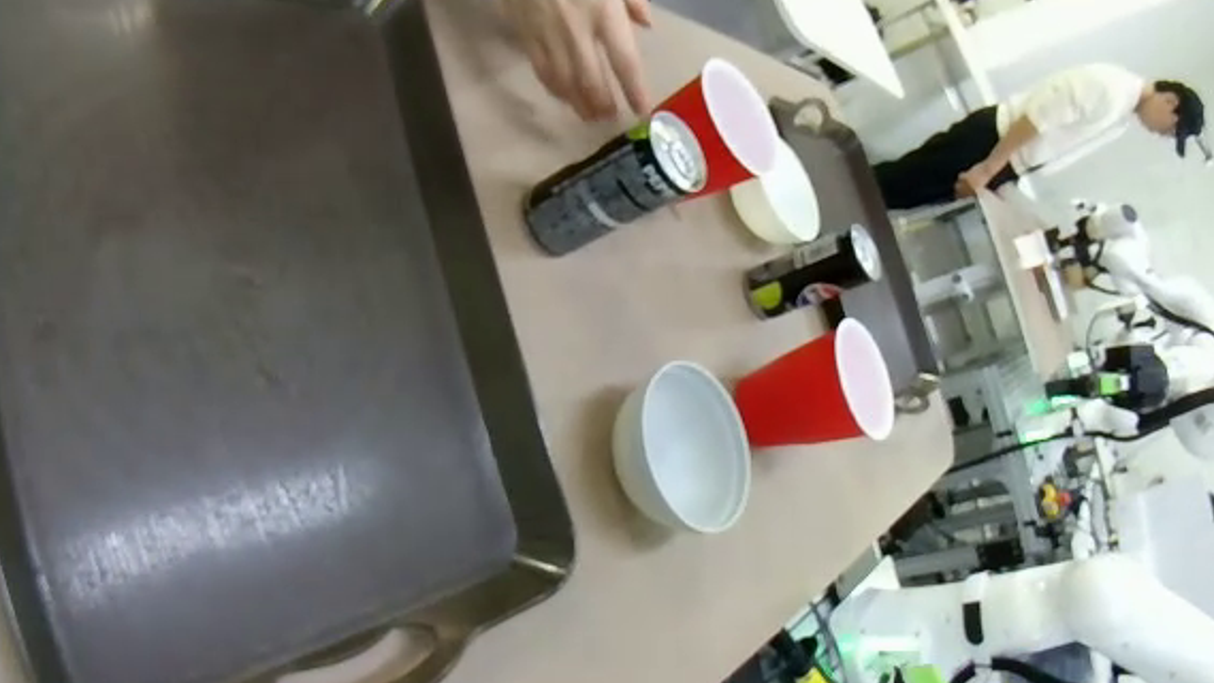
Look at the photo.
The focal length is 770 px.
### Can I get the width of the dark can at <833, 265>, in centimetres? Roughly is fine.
Close to 5 cm.

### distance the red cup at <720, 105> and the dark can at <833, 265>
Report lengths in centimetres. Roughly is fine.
It comes to 19 cm.

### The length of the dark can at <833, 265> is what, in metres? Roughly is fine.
Around 0.12 m, longest side.

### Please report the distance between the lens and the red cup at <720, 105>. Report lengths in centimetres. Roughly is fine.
50 cm from the camera.

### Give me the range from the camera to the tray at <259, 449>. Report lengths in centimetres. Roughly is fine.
It's roughly 32 cm from the lens.

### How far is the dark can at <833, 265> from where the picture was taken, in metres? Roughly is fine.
Looks like 0.63 m.

